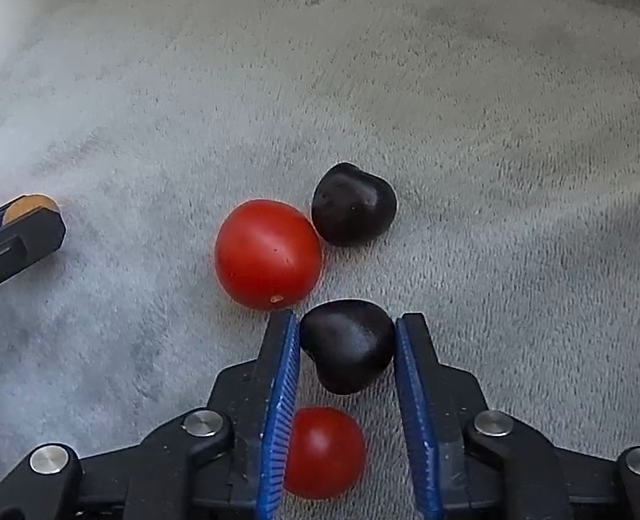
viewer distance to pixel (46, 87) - 26.0 centimeters
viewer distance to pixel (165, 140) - 20.1 centimeters
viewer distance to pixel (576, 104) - 14.3 centimeters
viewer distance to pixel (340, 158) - 16.8 centimeters
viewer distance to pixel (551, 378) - 12.1 centimeters
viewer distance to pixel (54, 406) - 17.5 centimeters
